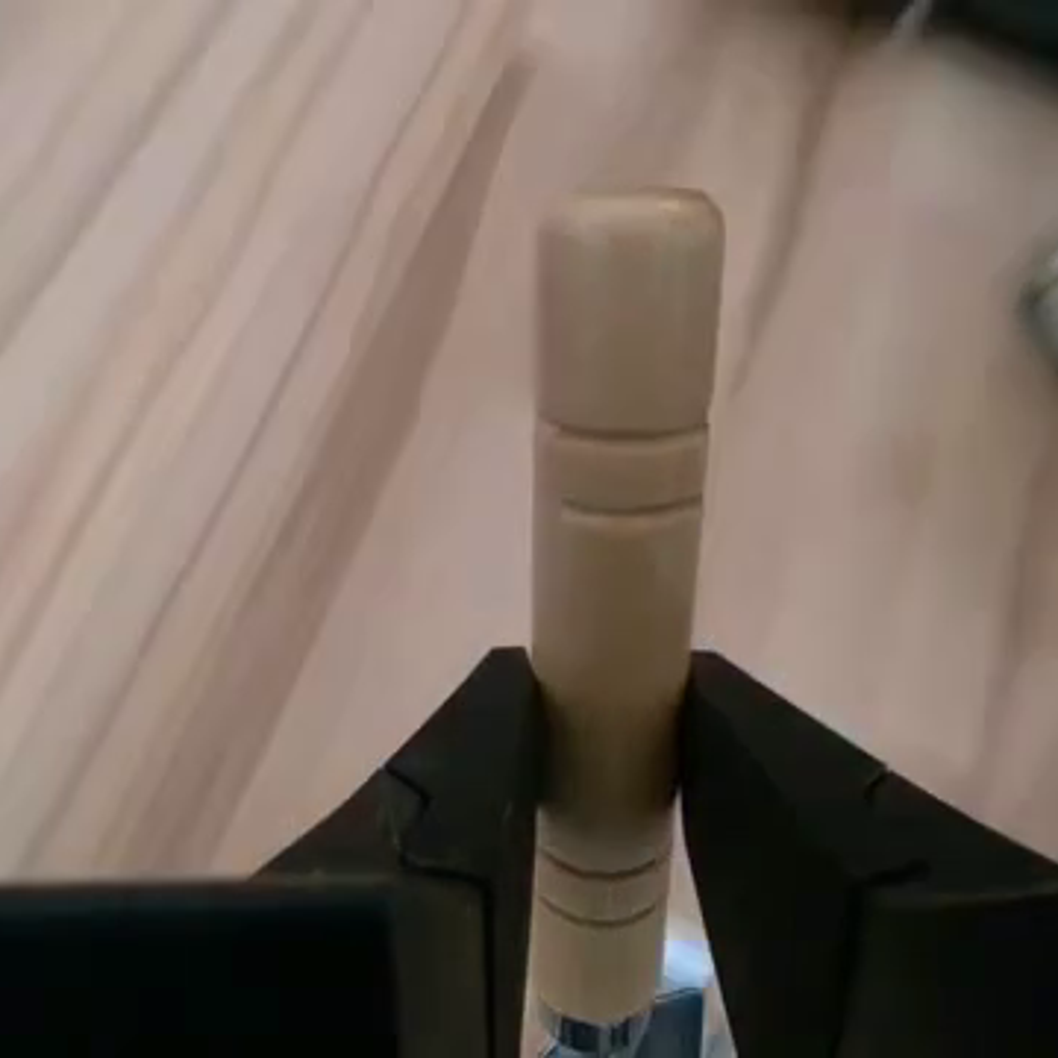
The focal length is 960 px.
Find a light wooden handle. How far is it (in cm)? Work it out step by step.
Position in the image: (624, 442)
Opposite edges: (534, 605), (692, 609)
Size in the image = √((692 - 534)² + (609 - 605)²) = 158 px
Physical size ≈ 1.5 cm
Distance from the camera = focal length · physical size / size in the image = 960 · 1.5 / 158 = 9.1 cm
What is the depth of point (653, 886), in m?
0.104
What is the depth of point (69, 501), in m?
0.326
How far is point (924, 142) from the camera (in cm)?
45.0
